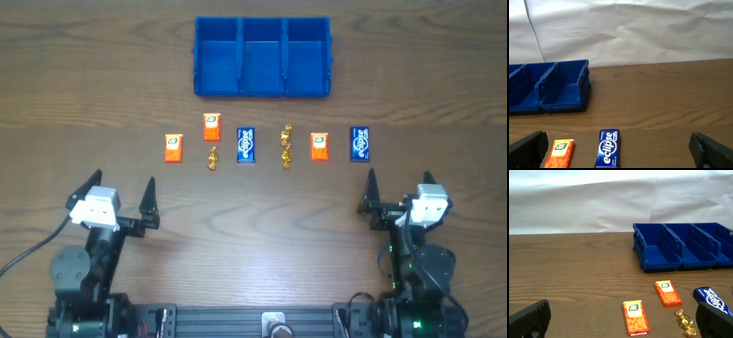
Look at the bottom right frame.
Relative to the gripper, is the orange box at (634, 318) on the left?

No.

How far forward until the jaws are level with the tray at (661, 265)? Measure in m.

0.266 metres.

To grab the tray at (661, 265), do I steer left or right?

Right.

I'd like to know the vertical offset, gripper frame, from my fingers' line to the orange box at (634, 318). Measure in m.

Down by 0.152 metres.

How much more forward travel do the fingers need to be level with the orange box at (634, 318)? Measure in m.

0.124 metres.

